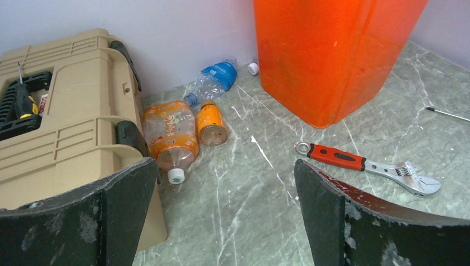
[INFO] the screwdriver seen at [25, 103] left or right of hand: left
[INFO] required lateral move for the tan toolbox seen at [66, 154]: left
